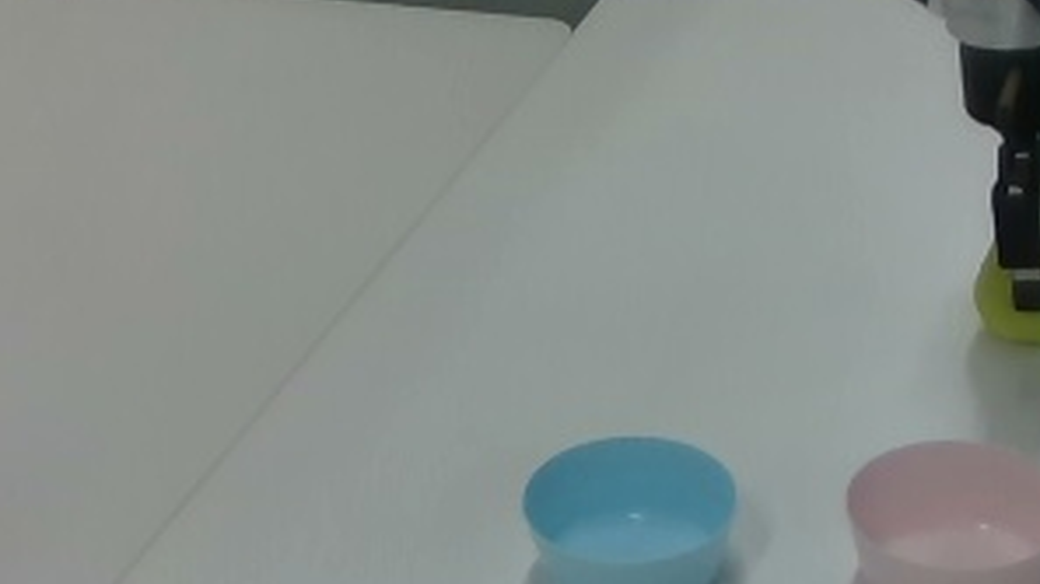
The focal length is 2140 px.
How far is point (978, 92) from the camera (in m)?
1.224
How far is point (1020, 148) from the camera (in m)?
1.227
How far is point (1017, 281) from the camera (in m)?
1.283
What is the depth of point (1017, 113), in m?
1.214
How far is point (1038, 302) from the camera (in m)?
1.279
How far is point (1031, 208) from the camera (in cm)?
121.5
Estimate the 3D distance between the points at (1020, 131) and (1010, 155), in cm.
1.7
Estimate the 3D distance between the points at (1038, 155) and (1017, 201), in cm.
3.3
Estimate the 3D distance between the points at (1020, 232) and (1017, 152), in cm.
4.6
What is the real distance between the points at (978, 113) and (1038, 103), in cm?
3.8
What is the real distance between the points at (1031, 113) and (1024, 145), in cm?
2.0
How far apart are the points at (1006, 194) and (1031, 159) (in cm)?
3.2
